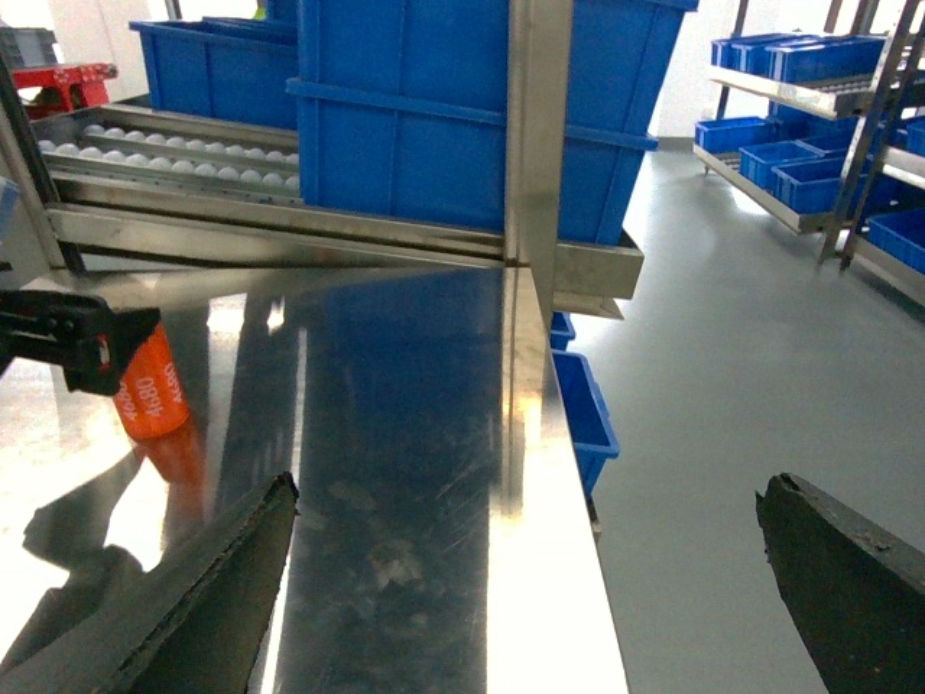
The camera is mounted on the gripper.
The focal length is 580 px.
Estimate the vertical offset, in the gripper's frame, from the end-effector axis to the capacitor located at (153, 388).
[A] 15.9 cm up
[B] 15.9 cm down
B
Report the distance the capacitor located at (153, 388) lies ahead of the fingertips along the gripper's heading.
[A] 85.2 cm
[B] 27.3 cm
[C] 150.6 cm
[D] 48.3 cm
B
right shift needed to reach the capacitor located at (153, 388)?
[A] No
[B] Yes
A
